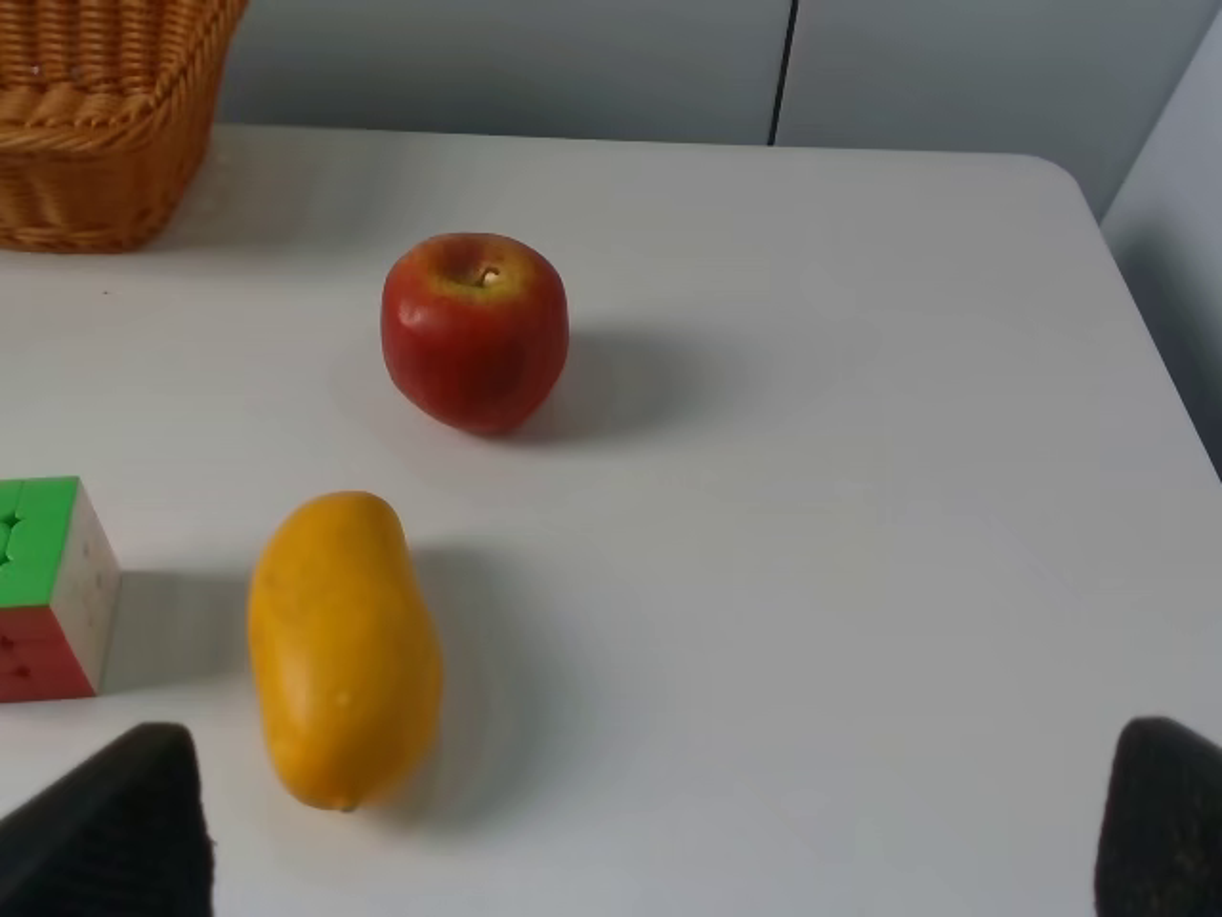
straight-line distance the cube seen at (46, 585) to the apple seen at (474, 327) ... 17.4 centimetres
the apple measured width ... 7.5 centimetres
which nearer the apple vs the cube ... the cube
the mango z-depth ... 35.5 centimetres
